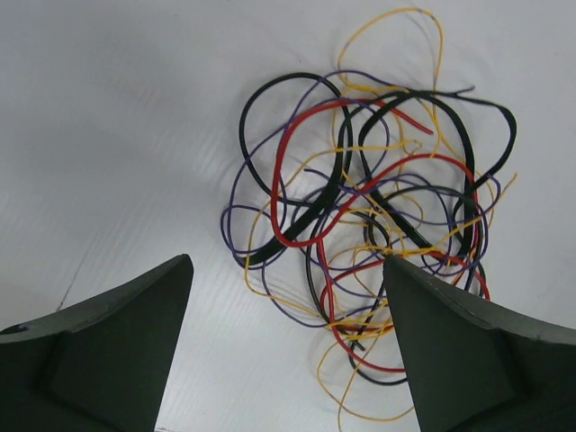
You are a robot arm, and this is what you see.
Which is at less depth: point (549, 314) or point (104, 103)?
Point (104, 103).
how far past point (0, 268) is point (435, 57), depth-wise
Approx. 4.9 centimeters.
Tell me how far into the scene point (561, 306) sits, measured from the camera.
Approx. 35.9 centimeters.
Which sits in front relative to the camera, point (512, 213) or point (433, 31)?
Point (433, 31).
